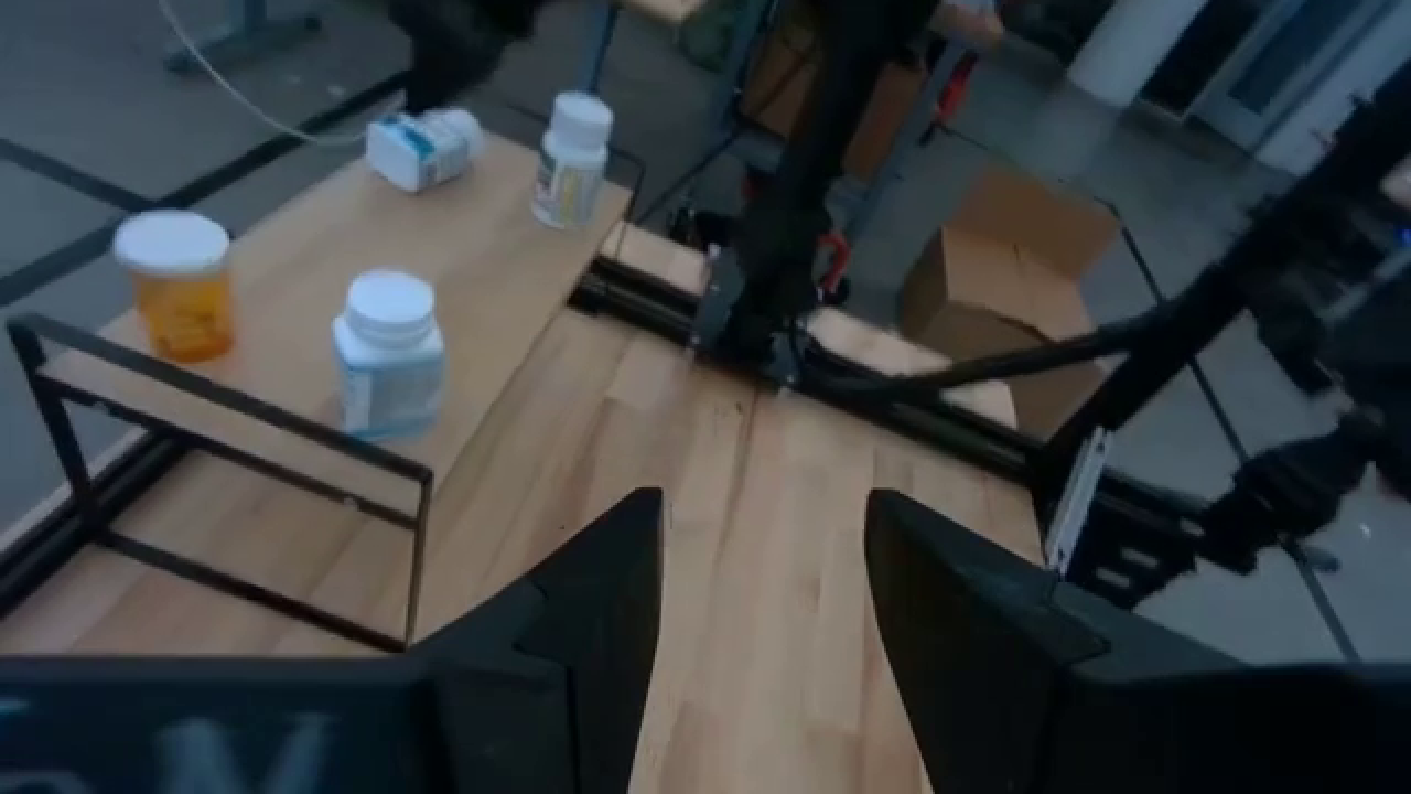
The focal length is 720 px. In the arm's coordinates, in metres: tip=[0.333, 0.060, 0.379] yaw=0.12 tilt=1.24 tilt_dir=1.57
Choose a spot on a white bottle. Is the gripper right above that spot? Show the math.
White bottle: pixel (389, 345)
Going straight down, the gripper lands: below the picture
Offset right in the picture: about -0.120 m
Offset up in the picture: about 0.208 m
Picture right, in the arm's axes = (cos(yaw), sin(yaw)) = (cos(0.12), sin(0.12)) = (0.993, 0.120)
Picture up, in the arm's axes = (-sin(yaw), cos(yaw)) = (-0.120, 0.993)
Move = offset right * picture right + offset up * picture up = -0.120 * (0.993, 0.120) + 0.208 * (-0.120, 0.993) = (-0.144, 0.192) m
New position = tip + move = (0.333, 0.060) + (-0.144, 0.192) = (0.189, 0.252) m
Distance to move = sqrt((-0.144)^2 + 0.192^2) = 0.240 m
Lined up (within 0.02 m)? 0.240 >= 0.02, so no
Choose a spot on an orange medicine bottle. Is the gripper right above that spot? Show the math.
Orange medicine bottle: pixel (168, 241)
Going straight down, the gripper lands: below the picture
Offset right in the picture: about -0.236 m
Offset up in the picture: about 0.242 m
Picture right, in the arm's axes = (cos(yaw), sin(yaw)) = (cos(0.12), sin(0.12)) = (0.993, 0.120)
Picture up, in the arm's axes = (-sin(yaw), cos(yaw)) = (-0.120, 0.993)
Move = offset right * picture right + offset up * picture up = -0.236 * (0.993, 0.120) + 0.242 * (-0.120, 0.993) = (-0.263, 0.212) m
New position = tip + move = (0.333, 0.060) + (-0.263, 0.212) = (0.070, 0.272) m
Distance to move = sqrt((-0.263)^2 + 0.212^2) = 0.338 m
Lined up (within 0.02 m)? 0.338 >= 0.02, so no
